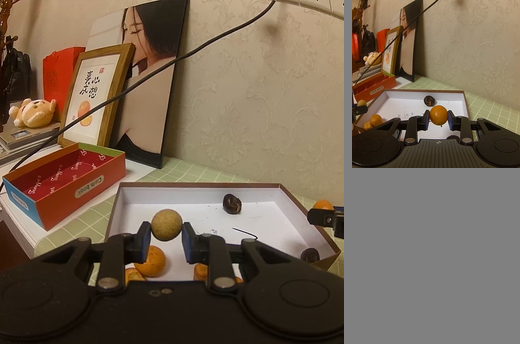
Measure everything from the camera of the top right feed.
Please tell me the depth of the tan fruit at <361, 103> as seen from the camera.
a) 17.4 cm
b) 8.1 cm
a) 17.4 cm
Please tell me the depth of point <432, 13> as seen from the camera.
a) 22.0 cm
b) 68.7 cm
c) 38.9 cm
c) 38.9 cm
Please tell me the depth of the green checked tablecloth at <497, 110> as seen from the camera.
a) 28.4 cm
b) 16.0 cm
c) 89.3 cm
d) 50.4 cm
a) 28.4 cm
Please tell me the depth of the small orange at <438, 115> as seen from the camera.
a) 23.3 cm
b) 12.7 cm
b) 12.7 cm
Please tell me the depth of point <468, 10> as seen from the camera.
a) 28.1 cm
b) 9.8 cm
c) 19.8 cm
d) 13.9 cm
a) 28.1 cm
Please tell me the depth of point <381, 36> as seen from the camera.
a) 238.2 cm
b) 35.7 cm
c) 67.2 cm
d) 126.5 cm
c) 67.2 cm
